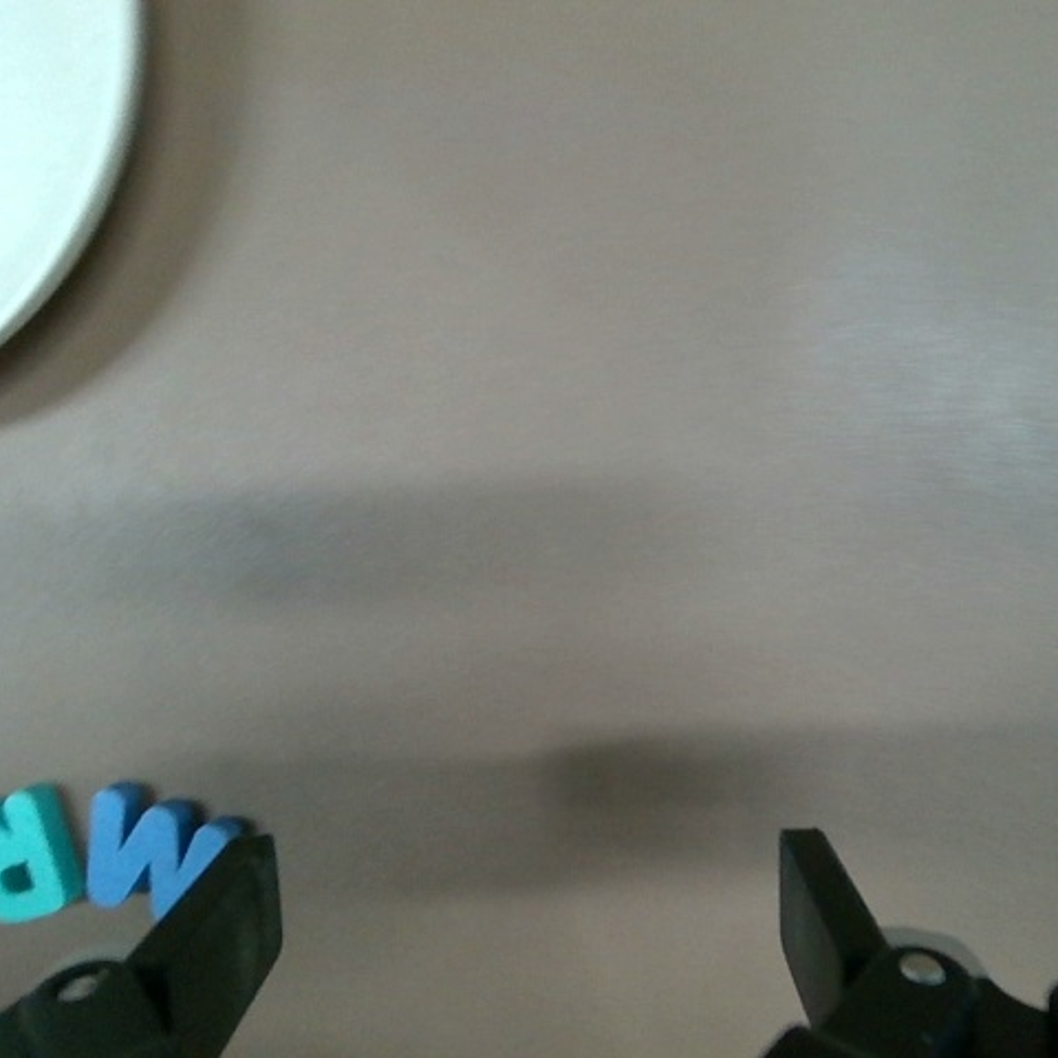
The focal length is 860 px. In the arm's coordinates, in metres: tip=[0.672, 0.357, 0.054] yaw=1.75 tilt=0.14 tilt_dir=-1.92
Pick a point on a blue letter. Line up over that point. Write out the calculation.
Blue letter: at (25, 876)
Where the gripper would land: (569, 753)
Error right in the image: about -0.154 m
Error up in the image: about -0.037 m
Image right, in the arm's axes = (cos(yaw), sin(yaw)) = (cos(1.75), sin(1.75)) = (-0.178, 0.984)
Image up, in the arm's axes = (-sin(yaw), cos(yaw)) = (-0.984, -0.178)
Move = error right * image right + error up * image up = -0.154 * (-0.178, 0.984) + (-0.037) * (-0.984, -0.178) = (0.064, -0.145) m
Target = tip + move = (0.672, 0.357) + (0.064, -0.145) = (0.736, 0.212) m
Length of the move = sqrt(0.064^2 + (-0.145)^2) = 0.158 m
Lined up before the move (within 0.02 m)? 0.158 >= 0.02, so no
